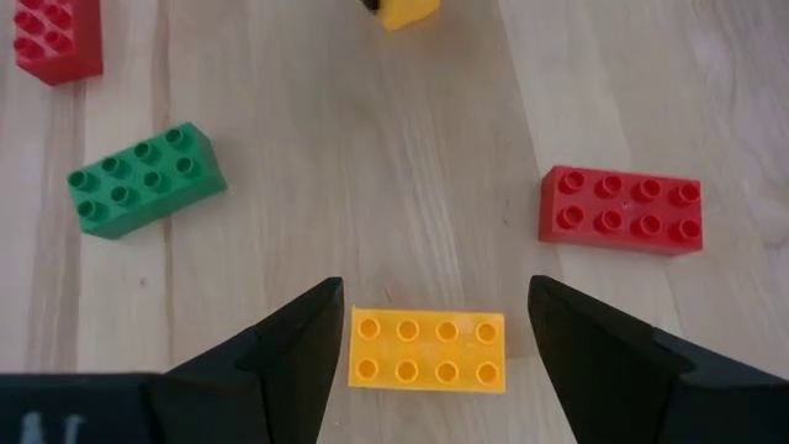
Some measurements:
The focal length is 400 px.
Exercise: find the lateral displacement from the fingertips to the red block located at (x=621, y=211). No need to be exact.
=> right by 88 mm
Please report the distance between the lens and the red block located at (x=621, y=211). No need to be exact.
=> 172 mm
Sideways, where's the green block located at (x=146, y=181) compared to the fingertips? No need to be exact.
=> left by 125 mm
How far forward, along the gripper's axis, is the yellow eight-stud block located at (x=427, y=349) from the tips of the jaws? No need to be exact.
=> 36 mm
Compute the distance along the gripper's forward axis from the finger tips to the green block located at (x=146, y=181). No need to be exact.
=> 82 mm
Does pointing the jaws straight at the green block located at (x=146, y=181) require an upward or a downward shift in the gripper camera image?
=> up
